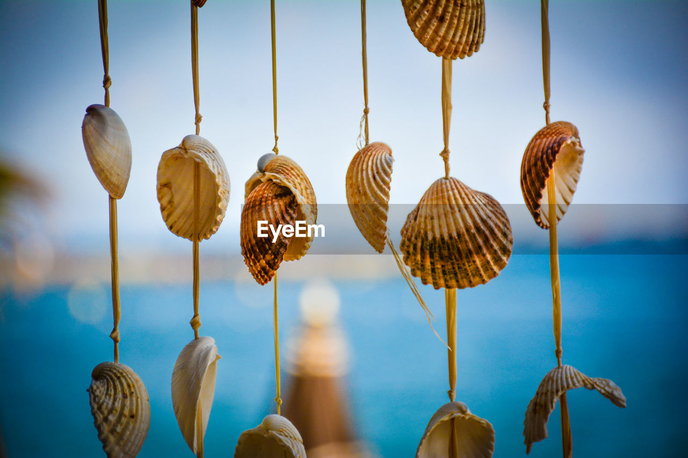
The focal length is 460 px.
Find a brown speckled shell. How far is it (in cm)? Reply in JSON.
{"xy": [456, 237], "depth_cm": 16.2}
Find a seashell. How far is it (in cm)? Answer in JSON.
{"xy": [194, 389], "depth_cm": 16.9}
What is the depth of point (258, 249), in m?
0.175
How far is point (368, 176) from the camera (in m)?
0.170
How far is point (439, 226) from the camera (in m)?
0.164
